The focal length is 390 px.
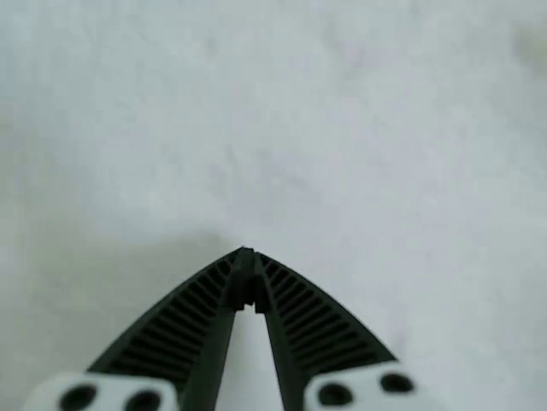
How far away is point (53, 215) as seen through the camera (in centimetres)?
14.7

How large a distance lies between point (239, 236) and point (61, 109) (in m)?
0.087

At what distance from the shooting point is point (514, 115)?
0.145 meters

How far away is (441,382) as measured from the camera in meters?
0.135

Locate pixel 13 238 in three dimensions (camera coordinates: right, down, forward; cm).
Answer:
(-9.9, 1.3, 14.7)

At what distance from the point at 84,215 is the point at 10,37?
3.22 inches

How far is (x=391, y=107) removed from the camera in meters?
0.147

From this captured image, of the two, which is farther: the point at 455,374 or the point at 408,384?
the point at 455,374

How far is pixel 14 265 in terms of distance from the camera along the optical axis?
14.6 cm

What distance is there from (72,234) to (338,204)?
10.1 cm

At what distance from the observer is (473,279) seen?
0.138 metres

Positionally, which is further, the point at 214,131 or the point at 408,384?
the point at 214,131

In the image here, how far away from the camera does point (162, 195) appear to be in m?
0.147

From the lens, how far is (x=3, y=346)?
14.2 centimetres

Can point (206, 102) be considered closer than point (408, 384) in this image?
No

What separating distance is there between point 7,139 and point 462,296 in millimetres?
182

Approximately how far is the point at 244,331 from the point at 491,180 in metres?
0.106

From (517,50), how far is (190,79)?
0.416 ft

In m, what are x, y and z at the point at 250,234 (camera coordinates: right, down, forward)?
(-0.009, 0.011, 0.144)

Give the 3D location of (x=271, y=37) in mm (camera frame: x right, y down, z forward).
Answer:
(-1, -66, 152)

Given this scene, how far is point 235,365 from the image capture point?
138 mm
